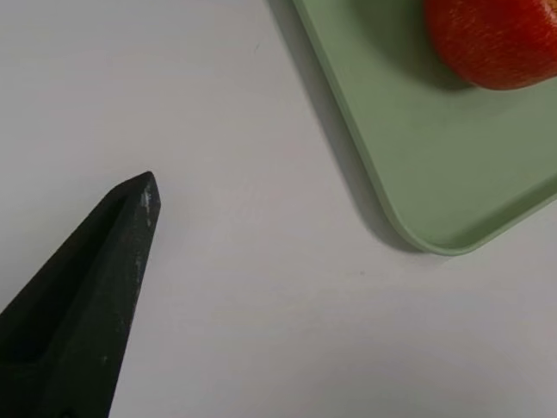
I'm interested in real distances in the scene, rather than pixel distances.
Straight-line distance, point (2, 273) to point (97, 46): 8.9 cm.
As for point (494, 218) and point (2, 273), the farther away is point (494, 218).
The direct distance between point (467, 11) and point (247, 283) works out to 13.9 cm.
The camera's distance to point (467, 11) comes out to 21.5 cm.
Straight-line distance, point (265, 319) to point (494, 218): 12.3 cm.
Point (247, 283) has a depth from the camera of 22.4 cm.
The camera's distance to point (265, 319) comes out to 22.5 cm.
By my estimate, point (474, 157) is 26.4 cm from the camera.
